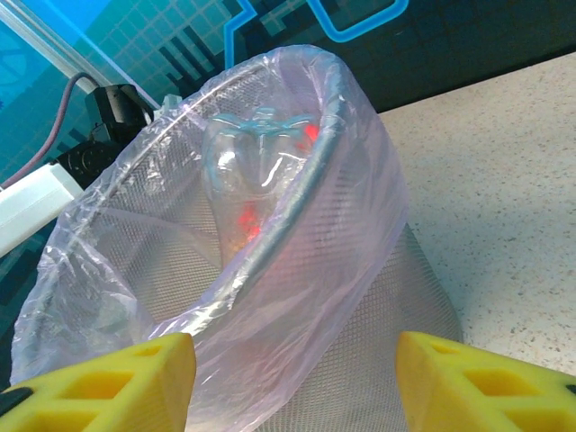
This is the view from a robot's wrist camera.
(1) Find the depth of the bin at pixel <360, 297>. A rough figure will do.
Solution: 7 inches
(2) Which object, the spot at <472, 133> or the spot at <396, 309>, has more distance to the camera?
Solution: the spot at <472, 133>
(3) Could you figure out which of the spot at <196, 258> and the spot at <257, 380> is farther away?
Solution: the spot at <196, 258>
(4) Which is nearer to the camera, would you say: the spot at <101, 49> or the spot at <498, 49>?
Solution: the spot at <498, 49>
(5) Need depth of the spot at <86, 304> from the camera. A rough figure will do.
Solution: 10 inches
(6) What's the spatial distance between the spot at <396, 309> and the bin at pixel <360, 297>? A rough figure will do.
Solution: 3 inches
